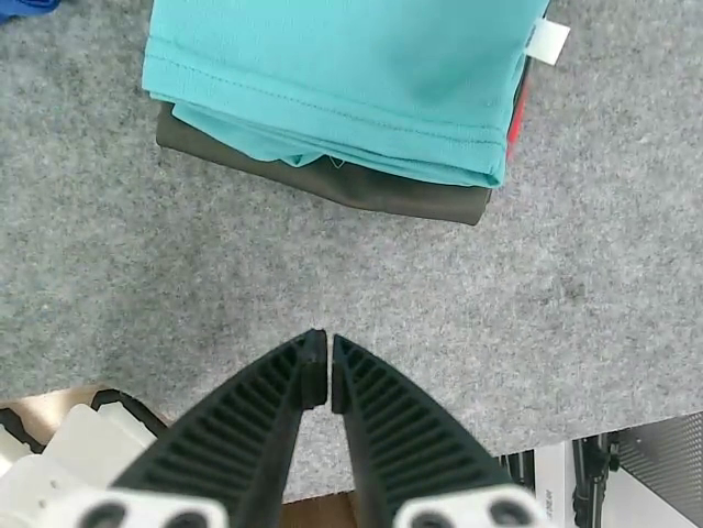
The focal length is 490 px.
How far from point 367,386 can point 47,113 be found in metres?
0.200

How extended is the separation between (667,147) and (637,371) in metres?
0.139

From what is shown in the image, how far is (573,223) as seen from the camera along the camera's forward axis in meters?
0.287

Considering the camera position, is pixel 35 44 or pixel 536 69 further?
pixel 536 69

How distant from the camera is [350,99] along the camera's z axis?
0.635 feet

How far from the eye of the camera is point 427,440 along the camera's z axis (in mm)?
94

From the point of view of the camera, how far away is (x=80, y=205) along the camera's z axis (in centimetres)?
23.1

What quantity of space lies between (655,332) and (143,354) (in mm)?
303

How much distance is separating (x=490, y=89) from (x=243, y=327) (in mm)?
165

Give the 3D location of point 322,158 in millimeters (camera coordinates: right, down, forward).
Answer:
(-18, -48, 222)

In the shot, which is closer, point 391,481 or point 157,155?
point 391,481

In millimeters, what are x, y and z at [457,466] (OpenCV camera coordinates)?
(17, 35, 87)

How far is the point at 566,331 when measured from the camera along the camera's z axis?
0.994 feet

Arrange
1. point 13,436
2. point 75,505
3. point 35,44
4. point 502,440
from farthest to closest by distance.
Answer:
point 502,440, point 13,436, point 35,44, point 75,505

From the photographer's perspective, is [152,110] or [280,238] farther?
[280,238]

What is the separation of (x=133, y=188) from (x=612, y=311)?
0.913ft

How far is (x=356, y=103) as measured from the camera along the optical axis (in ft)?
0.637

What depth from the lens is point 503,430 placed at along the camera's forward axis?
310 mm

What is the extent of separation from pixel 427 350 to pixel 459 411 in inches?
1.84

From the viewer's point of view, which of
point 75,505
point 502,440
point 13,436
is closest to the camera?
point 75,505

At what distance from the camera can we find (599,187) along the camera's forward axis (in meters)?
0.284

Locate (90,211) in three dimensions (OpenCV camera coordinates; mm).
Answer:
(-127, -25, 232)

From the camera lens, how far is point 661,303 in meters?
0.311
